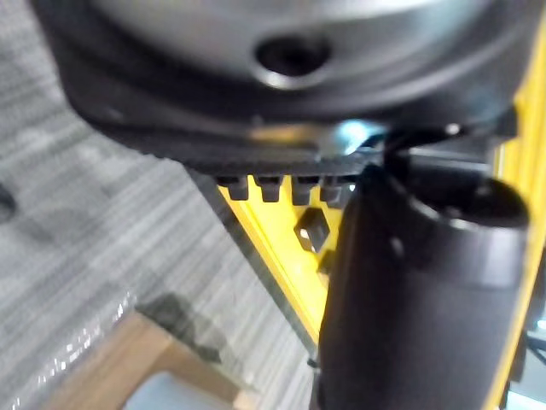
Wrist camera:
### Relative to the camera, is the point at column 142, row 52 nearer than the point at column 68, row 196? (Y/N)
Y

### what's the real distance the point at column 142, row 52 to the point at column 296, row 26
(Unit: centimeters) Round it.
3 centimetres

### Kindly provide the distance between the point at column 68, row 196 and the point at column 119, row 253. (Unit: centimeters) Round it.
17 centimetres

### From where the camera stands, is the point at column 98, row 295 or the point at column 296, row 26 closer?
the point at column 296, row 26

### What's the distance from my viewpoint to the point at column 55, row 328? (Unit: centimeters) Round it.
55 centimetres

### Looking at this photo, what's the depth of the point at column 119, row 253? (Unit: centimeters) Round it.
64 centimetres

